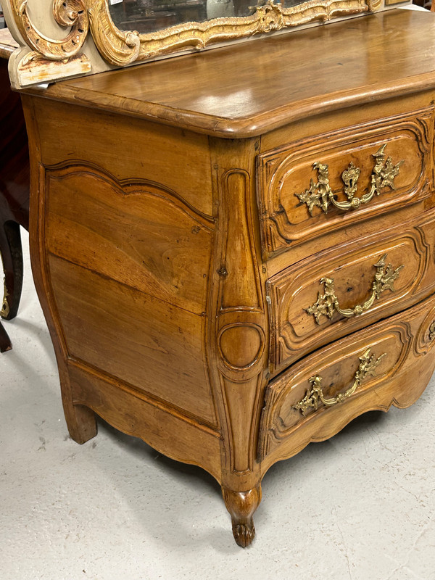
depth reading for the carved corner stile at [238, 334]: 7 ft
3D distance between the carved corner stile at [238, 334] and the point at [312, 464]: 2 ft
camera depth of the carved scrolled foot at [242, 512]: 7 ft
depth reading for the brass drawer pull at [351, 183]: 7 ft
